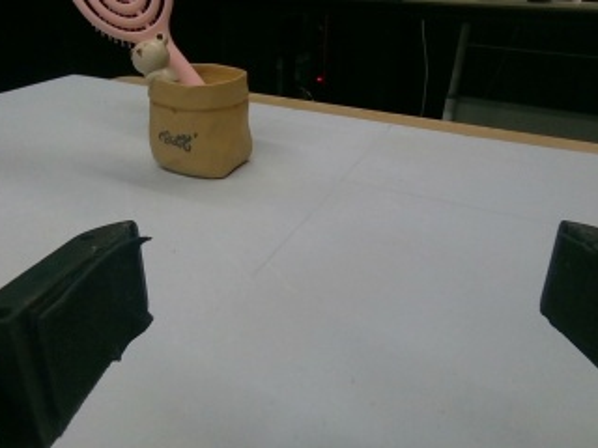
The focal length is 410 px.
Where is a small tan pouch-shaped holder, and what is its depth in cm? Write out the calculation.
Pixel: (200, 139)
Edges: (150, 121), (247, 121)
Apparent span = 247 − 150 = 97 px
Actual span ≈ 7.6 cm
Distance from the camera = focal length × actual span ÷ apparent span = 410 × 7.6 ÷ 97 = 32.1 cm
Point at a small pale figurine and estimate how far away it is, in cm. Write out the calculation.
Pixel: (148, 51)
Edges: (133, 65), (169, 56)
Apparent span = √((169 − 133)² + (65 − 56)²) = 37 px
Actual span ≈ 2.7 cm
Distance from the camera = focal length × actual span ÷ apparent span = 410 × 2.7 ÷ 37 = 29.9 cm
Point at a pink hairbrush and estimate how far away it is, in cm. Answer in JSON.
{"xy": [133, 21], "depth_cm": 29.6}
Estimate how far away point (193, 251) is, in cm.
25.0
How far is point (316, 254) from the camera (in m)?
0.25
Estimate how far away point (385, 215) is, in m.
0.28
